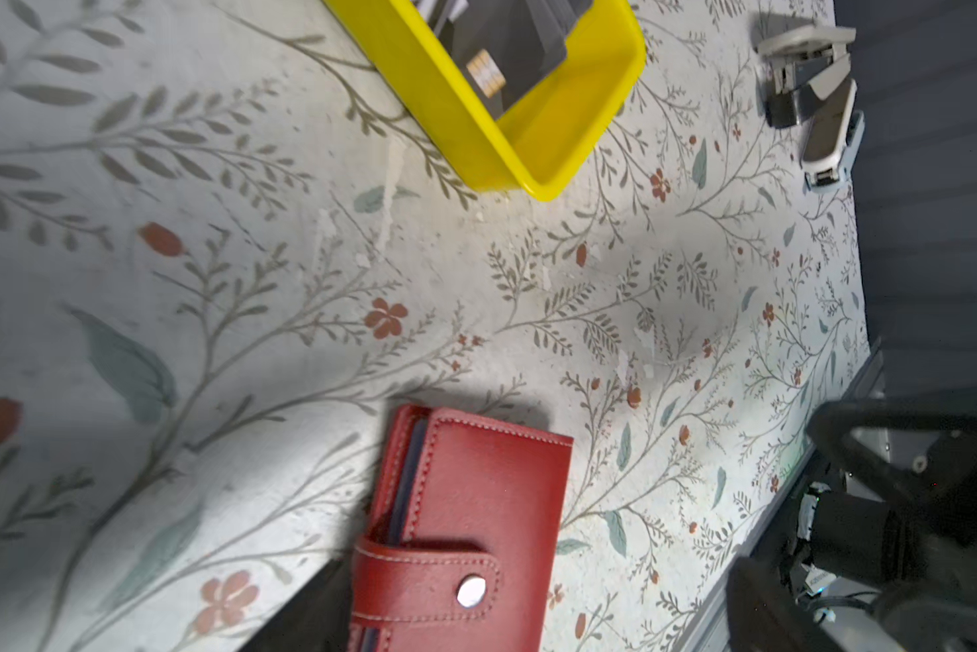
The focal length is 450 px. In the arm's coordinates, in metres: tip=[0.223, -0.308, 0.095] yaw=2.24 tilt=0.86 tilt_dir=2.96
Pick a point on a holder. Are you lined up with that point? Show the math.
Holder: pixel (459, 566)
Where the gripper would land if lowered straight down: (412, 512)
Error right in the picture ≈ 0.014 m
Error up in the picture ≈ -0.018 m
Picture right, in the arm's axes = (cos(yaw), sin(yaw)) = (cos(2.24), sin(2.24)) = (-0.620, 0.784)
Picture up, in the arm's axes = (-sin(yaw), cos(yaw)) = (-0.784, -0.620)
Move = error right * picture right + error up * picture up = 0.014 * (-0.620, 0.784) + (-0.018) * (-0.784, -0.620) = (0.005, 0.022) m
New position = tip + move = (0.223, -0.308) + (0.005, 0.022) = (0.228, -0.286) m
Distance to move = sqrt(0.005^2 + 0.022^2) = 0.023 m
Lined up (within 0.02 m)? 0.023 >= 0.02, so no
